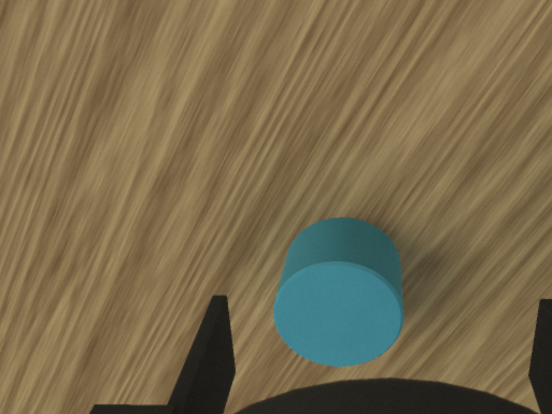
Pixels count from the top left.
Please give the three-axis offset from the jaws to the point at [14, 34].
11.9 centimetres left, 4.8 centimetres up, 8.7 centimetres forward

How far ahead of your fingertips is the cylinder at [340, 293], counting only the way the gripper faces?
About 5.6 centimetres

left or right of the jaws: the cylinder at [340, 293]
Left

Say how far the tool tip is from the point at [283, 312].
About 7.4 centimetres

